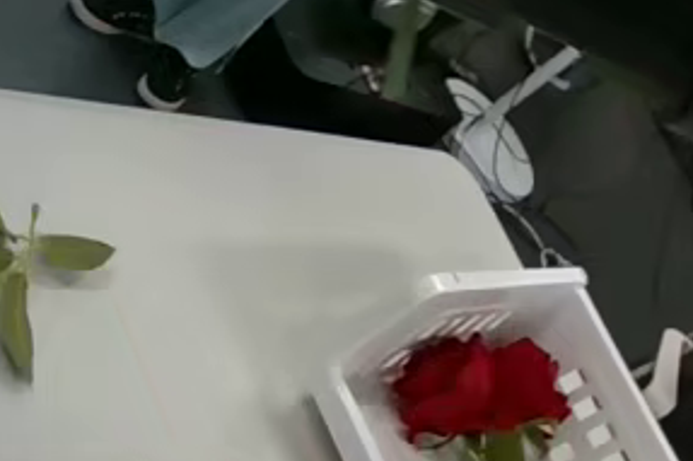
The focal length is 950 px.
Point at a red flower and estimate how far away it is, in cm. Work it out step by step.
Location: (445, 389)
Endpoints: (393, 395), (556, 375)
Size in the image = √((556 - 393)² + (395 - 375)²) = 164 px
Physical size ≈ 11.8 cm
Distance from the camera = focal length · physical size / size in the image = 950 · 11.8 / 164 = 68.4 cm
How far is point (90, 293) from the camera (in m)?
0.548
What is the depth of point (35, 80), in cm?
170.2
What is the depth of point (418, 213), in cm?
88.2
